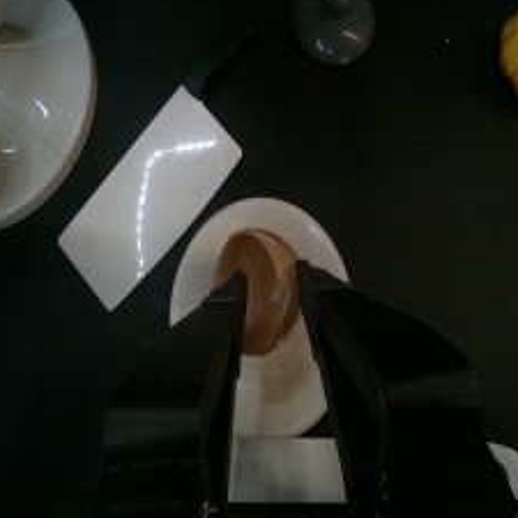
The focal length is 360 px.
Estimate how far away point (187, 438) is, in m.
0.069
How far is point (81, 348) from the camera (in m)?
0.221
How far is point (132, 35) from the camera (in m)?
0.261
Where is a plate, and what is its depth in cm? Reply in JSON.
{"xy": [279, 392], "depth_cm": 20.9}
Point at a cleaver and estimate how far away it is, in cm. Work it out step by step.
Location: (183, 157)
Edge pixels: (140, 138), (210, 194)
Span in pixels = √((210 − 140)² + (194 − 138)²) = 90 px
Real span ≈ 5.7 cm
Depth = focal length × real span / span in pixels = 360 × 5.7 / 90 = 22.8 cm
